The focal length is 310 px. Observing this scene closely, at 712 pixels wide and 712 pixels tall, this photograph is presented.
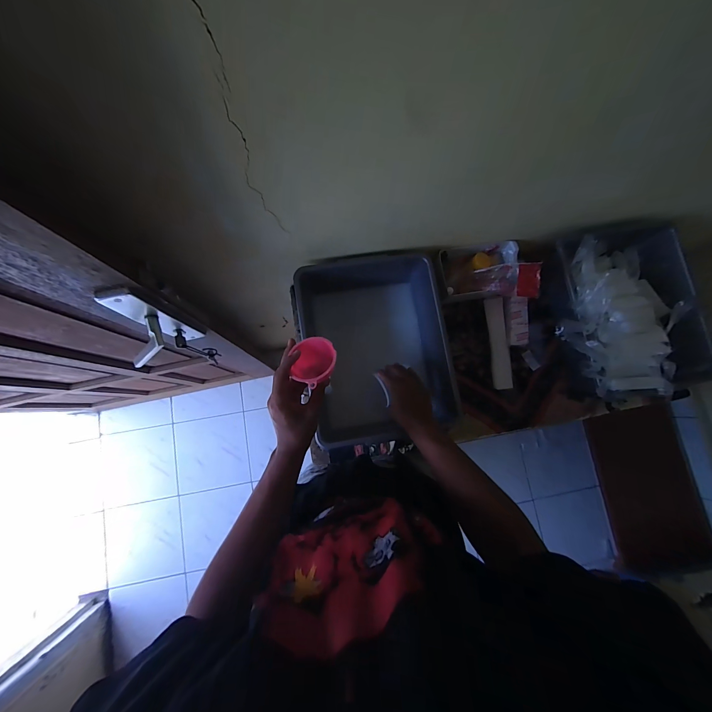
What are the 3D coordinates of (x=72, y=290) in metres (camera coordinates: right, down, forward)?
(-0.359, -0.083, 0.392)

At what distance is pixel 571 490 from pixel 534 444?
0.249 meters

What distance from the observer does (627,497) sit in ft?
3.512

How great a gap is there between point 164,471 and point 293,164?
1314mm

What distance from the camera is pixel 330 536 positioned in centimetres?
38.3

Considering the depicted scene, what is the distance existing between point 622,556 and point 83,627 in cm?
192.3

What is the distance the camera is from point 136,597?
1.199m

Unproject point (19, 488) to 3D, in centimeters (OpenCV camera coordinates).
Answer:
(-150.1, 59.2, 138.1)

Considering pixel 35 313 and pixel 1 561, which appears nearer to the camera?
pixel 35 313

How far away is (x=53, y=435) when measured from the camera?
1.280m

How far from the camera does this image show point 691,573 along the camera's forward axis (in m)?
1.001

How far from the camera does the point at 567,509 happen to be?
1.358 m

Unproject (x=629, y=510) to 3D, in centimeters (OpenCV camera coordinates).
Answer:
(94.6, 53.4, 107.2)

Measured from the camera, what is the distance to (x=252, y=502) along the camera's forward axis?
17.36 inches

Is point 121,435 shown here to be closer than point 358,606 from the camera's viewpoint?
No

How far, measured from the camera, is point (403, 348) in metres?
0.755

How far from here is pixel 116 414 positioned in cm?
131.2

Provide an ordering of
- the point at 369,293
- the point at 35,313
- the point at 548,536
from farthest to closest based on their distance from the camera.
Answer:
the point at 548,536
the point at 369,293
the point at 35,313

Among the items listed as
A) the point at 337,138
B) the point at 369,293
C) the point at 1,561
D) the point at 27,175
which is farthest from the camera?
the point at 1,561

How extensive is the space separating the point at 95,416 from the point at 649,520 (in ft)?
6.954

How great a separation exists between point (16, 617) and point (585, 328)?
2.651 m

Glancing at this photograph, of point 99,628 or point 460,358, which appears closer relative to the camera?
point 460,358

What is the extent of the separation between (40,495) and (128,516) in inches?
17.63
